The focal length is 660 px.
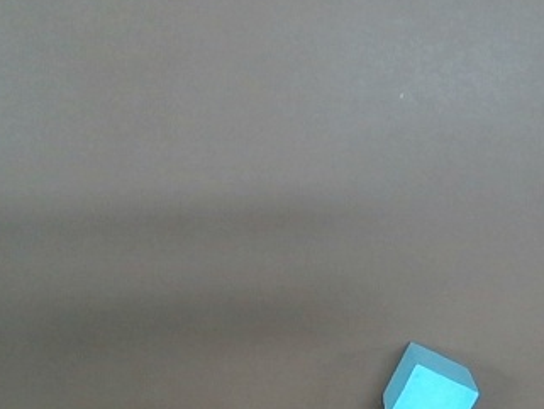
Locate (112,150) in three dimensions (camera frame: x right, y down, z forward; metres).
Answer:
(-0.138, -0.047, 0.602)

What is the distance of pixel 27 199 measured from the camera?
24.25 inches

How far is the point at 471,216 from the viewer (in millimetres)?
571

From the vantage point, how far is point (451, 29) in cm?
55.5

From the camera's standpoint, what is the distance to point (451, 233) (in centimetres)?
57.5

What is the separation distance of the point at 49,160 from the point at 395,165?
305 mm

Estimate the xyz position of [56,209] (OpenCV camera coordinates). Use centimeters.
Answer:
(-18.9, 0.5, 61.4)

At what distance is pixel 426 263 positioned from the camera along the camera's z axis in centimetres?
58.1

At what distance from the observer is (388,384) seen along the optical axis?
0.598m

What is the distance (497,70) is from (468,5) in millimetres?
60

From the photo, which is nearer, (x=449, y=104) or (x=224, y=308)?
(x=449, y=104)

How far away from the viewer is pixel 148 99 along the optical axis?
1.944 ft

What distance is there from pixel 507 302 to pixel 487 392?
0.089 meters

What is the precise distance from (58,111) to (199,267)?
182mm

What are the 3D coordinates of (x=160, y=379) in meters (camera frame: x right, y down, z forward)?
(-0.102, 0.163, 0.623)

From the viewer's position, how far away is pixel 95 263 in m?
0.616

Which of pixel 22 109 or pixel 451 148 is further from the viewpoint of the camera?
pixel 22 109

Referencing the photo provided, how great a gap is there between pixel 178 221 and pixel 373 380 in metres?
0.231

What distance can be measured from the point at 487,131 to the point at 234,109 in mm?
222

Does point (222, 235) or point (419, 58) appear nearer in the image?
point (419, 58)

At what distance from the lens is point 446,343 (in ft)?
1.929
